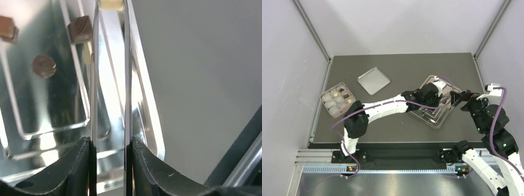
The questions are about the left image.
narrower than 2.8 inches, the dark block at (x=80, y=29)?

Yes.

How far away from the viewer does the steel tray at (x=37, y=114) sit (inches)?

Around 10.8 inches.

